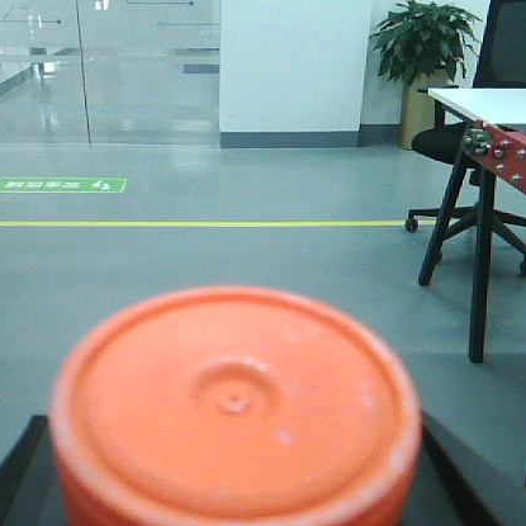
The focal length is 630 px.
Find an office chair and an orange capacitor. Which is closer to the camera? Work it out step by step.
Office chair: at (525, 50), depth ≈ 272.1 cm
Orange capacitor: at (235, 417), depth ≈ 7.6 cm
Depths: 7.6 < 272.1
Answer: orange capacitor
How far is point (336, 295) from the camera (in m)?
2.39
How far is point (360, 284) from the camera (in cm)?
247.9
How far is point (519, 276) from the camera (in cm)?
250.7
